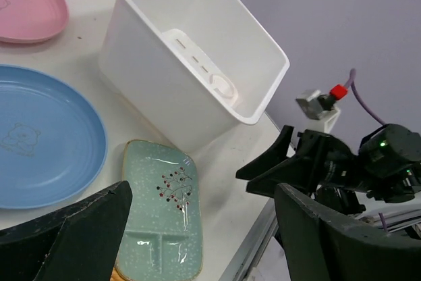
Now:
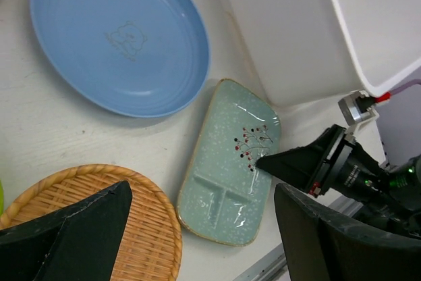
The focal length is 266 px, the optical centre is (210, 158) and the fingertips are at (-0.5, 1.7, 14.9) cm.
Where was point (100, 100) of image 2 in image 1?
[6, 203]
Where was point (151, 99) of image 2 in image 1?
[62, 182]
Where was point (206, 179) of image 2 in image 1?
[139, 231]
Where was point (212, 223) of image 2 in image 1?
[157, 269]
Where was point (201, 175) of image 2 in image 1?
[133, 229]
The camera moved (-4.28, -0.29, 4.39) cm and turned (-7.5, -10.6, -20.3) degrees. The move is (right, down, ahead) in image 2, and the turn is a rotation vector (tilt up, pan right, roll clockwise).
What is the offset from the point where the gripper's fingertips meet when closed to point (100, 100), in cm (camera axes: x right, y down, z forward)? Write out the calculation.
Match in image 1: (6, 203)
Lens distortion: too large to triangulate
Depth by eye ≈ 28.0 cm
Right of the camera ≈ -11.7 cm
Down from the camera ≈ -6.2 cm
Offset = (right, down, depth) - fingertips = (-11.7, -6.2, 28.0) - (-0.5, 1.7, 14.9) = (-11.2, -7.9, 13.1) cm
Between the fingers? no
